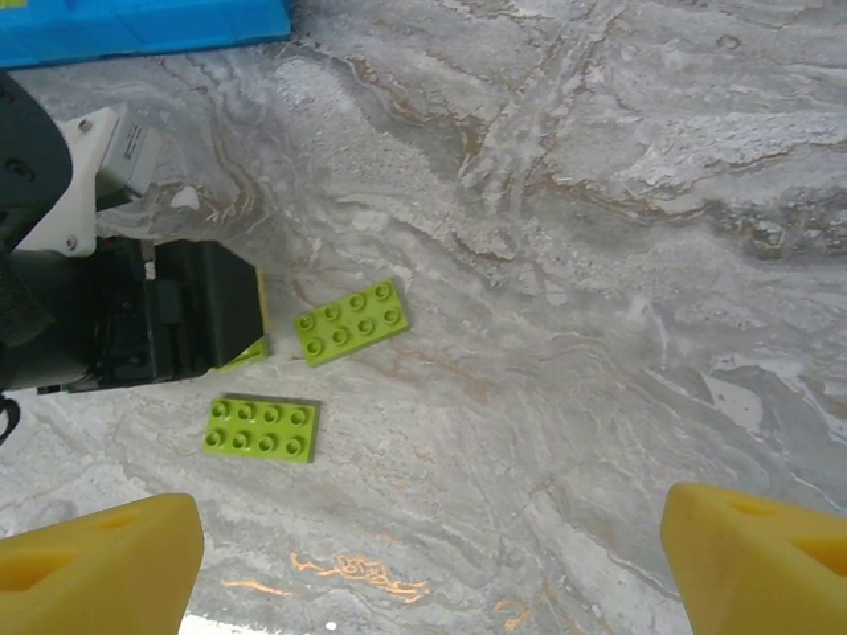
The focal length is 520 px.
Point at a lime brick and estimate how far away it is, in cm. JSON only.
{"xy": [368, 316], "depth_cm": 30.3}
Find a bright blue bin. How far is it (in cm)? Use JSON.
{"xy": [50, 32], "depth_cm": 35.2}
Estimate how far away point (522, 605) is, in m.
0.259
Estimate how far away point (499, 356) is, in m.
0.296
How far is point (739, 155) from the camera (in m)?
0.311
